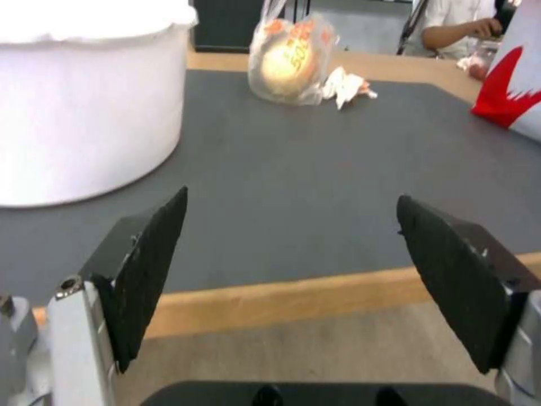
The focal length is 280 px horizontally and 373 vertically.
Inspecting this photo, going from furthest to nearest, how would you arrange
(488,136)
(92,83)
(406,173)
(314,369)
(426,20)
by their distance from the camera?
(426,20)
(314,369)
(488,136)
(406,173)
(92,83)

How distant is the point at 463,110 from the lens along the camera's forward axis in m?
0.47

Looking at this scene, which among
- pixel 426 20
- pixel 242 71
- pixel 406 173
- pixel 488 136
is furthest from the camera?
pixel 426 20

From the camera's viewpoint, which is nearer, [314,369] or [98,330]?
[98,330]

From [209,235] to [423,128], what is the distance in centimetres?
33.6

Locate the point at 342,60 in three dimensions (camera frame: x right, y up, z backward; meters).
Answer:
(0.181, 0.263, -0.669)

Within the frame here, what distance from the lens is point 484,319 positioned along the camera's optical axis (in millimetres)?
76

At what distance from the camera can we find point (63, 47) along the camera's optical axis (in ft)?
0.46

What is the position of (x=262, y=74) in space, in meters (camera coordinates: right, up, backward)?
(-0.009, 0.129, -0.368)

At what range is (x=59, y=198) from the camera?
0.600ft

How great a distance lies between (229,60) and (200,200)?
0.38 metres

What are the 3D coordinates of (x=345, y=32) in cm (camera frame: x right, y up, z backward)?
(83.5, 139.6, -297.5)

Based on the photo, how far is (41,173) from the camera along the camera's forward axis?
0.554 ft

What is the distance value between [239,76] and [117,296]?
16.39 inches

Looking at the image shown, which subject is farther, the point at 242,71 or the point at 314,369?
the point at 314,369

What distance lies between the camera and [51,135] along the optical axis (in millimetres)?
159

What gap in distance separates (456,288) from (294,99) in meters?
0.32

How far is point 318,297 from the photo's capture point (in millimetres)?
173

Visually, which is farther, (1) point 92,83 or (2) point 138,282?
(1) point 92,83

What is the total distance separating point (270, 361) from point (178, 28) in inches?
34.77

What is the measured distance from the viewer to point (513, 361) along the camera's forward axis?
7.0cm

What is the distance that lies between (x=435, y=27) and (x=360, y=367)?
65.83 inches

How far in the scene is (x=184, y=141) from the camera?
282 millimetres
